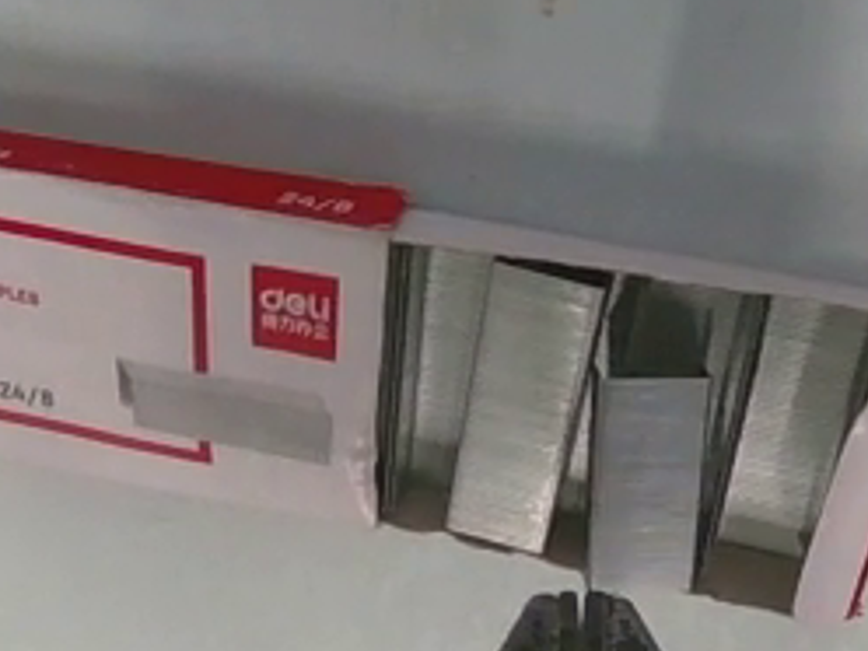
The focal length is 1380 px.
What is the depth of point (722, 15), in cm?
13.7
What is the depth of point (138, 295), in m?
0.153
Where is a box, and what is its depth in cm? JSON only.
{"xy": [131, 320], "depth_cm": 15.5}
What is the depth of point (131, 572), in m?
0.190
